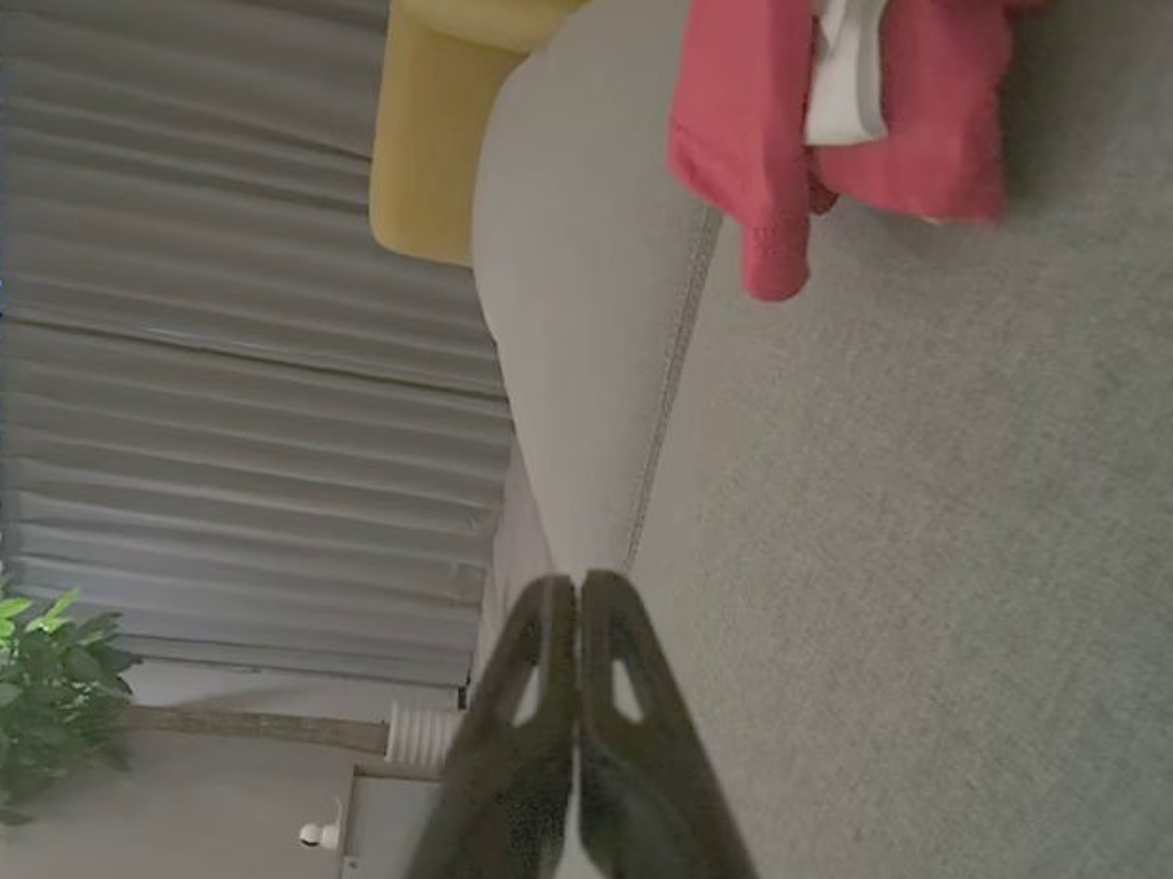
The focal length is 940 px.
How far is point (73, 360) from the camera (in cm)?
359.4
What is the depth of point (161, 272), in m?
3.51
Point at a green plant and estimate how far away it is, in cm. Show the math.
Position in the image: (27, 679)
Edges: (18, 824), (36, 617)
Size in pixels = √((36 - 18)² + (824 - 617)²) = 208 px
True size ≈ 70.4 cm
Depth = focal length × true size / size in pixels = 940 × 70.4 / 208 = 318.2 cm
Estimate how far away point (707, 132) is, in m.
0.27
